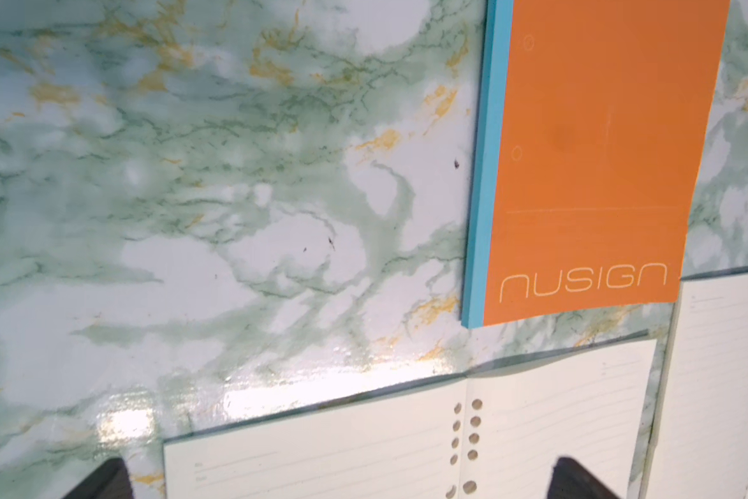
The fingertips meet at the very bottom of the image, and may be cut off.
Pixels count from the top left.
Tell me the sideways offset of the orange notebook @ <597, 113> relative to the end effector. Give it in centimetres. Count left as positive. -14.1
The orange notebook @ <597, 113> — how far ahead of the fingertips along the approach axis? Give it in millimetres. 166
